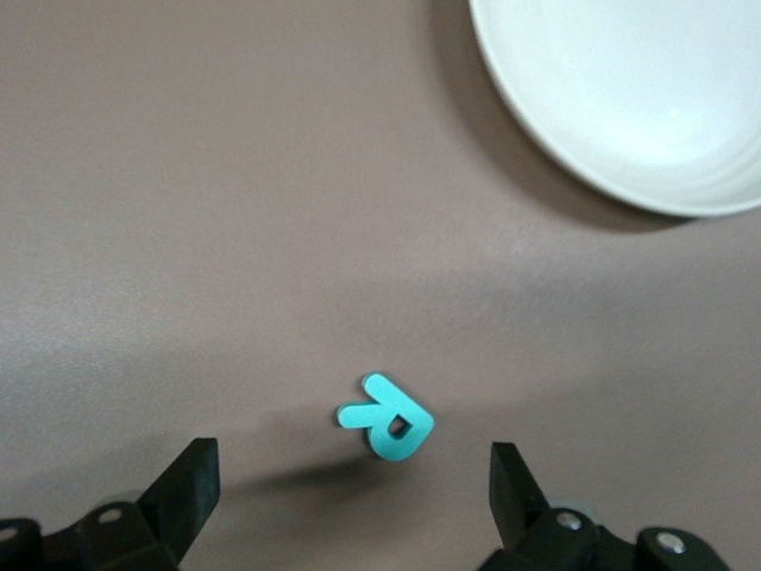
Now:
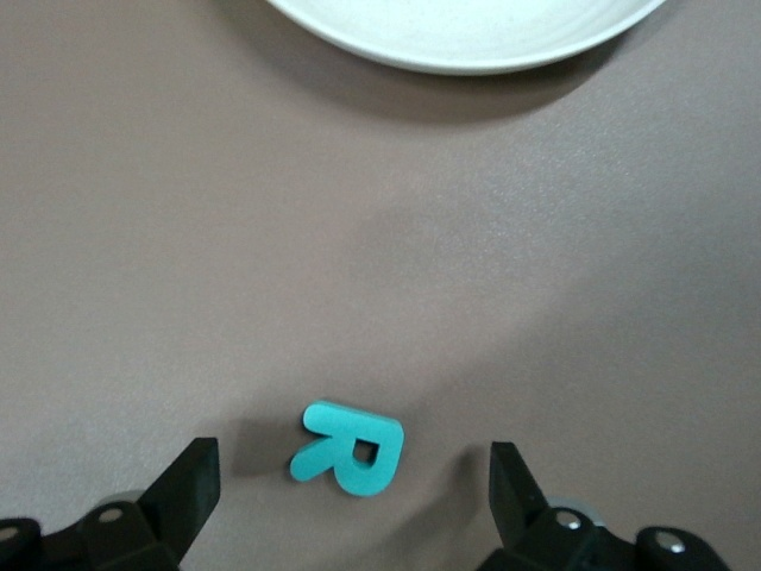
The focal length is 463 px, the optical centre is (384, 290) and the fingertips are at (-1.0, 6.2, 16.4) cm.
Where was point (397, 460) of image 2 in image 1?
[421, 442]
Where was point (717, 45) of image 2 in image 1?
out of view
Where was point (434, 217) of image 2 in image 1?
[520, 275]
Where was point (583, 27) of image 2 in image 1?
[682, 194]
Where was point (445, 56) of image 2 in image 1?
[584, 163]
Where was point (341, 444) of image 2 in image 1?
[385, 412]
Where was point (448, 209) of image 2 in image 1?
[532, 275]
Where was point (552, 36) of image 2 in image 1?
[660, 188]
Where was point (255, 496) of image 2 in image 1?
[304, 426]
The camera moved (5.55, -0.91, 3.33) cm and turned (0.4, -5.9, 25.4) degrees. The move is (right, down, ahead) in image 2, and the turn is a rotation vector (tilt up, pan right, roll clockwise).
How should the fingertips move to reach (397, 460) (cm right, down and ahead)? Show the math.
Same point in image 1: (421, 442)
Lens distortion: small
Without the rotation = (421, 442) rotated by (-0.4, 5.9, -25.4) degrees = (532, 407)
Parallax in x = 532 - 397 = 135 px
Pixels from centre = 532 - 384 = 148 px
Depth = (focal length * move right - pixels from centre * move ahead) / parallax = (463 * 5.55 - 148 * 3.33) / 135 = (2569.65 - 492.84) / 135 = 2076.81 / 135 = 15.4 cm
Right of the camera = (x - centre x) * depth / focal length = (397 - 384) * 15.4 / 463 = 0.4 cm
Down from the camera = (y - centre y) * depth / focal length = (460 - 290) * 15.4 / 463 = 5.7 cm
From the fingertips = (right, down, depth) - fingertips = (0.4, 5.7, 15.4) - (-1.0, 6.2, 16.4) = (1.4, -0.5, -1.0) cm
Between the fingers? yes
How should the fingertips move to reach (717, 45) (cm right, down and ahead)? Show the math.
Same point in image 1: out of view, so can't triangulate
Depth by eye: about 18.0 cm
Right of the camera: about 13.1 cm
Down from the camera: about -9.6 cm
From the fingertips = (right, down, depth) - fingertips = (13.1, -9.6, 18.0) - (-1.0, 6.2, 16.4) = (14.1, -15.8, 1.6) cm
Between the fingers? no
